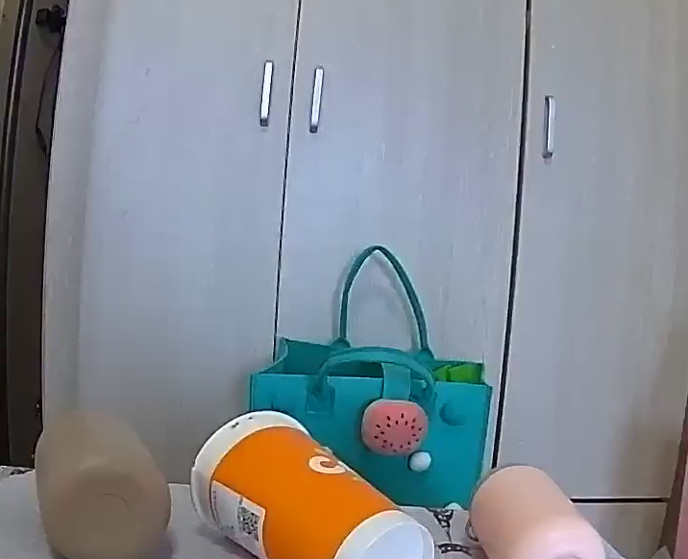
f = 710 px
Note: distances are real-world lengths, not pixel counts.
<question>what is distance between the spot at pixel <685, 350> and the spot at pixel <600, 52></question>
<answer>20.5 inches</answer>
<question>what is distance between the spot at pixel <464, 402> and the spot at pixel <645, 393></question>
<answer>17.5 inches</answer>
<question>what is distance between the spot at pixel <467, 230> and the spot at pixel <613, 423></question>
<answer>15.9 inches</answer>
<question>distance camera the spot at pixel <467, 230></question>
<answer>42.1 inches</answer>
